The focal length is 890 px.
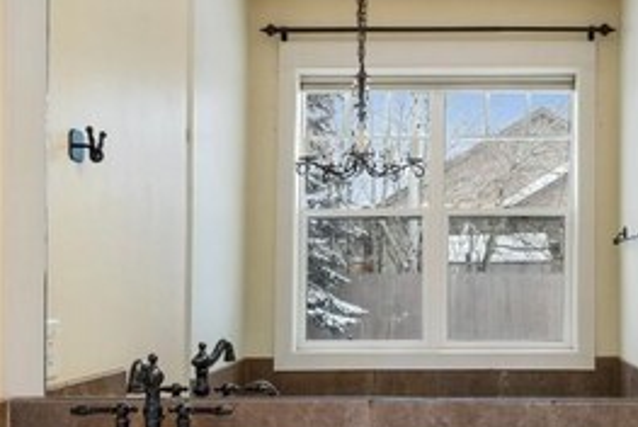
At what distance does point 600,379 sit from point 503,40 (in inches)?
27.0

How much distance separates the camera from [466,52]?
1720 mm

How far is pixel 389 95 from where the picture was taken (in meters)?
1.74

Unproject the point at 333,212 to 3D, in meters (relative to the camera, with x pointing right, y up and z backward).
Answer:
(0.03, 0.00, -1.74)

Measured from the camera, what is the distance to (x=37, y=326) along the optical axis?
5.77 ft

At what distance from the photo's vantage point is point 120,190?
1.81m

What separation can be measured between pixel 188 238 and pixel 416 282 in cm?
45

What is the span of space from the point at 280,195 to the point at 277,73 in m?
0.23

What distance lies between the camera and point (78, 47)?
5.96 ft

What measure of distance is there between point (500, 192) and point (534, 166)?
0.08 meters

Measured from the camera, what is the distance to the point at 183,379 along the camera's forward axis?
1726 mm

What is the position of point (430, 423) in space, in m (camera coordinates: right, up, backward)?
(0.21, -0.40, -1.64)

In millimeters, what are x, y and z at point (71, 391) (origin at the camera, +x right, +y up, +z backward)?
(-461, -341, -1747)

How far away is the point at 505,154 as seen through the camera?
1.70 m

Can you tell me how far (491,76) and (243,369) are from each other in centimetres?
74

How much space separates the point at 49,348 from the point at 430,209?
768 millimetres

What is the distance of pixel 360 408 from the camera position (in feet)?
5.44

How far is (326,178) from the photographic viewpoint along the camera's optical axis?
1.74 m
